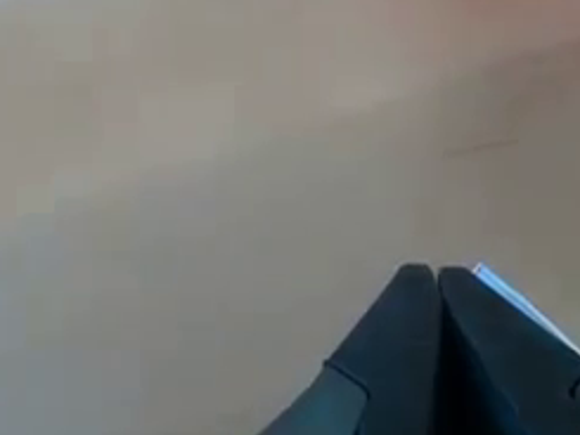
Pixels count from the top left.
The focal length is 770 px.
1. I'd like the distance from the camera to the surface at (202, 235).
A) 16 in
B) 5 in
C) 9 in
B
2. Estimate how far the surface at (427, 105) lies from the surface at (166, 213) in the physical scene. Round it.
2 in
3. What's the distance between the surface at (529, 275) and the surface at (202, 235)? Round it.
2 in
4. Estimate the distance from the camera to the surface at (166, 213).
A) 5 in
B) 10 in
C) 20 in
A
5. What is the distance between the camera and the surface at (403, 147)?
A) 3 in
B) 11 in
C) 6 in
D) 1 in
C
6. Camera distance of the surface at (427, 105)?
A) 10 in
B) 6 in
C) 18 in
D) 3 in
B
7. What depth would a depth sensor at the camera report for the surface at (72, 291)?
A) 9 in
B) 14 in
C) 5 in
C
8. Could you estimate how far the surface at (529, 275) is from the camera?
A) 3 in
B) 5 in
B
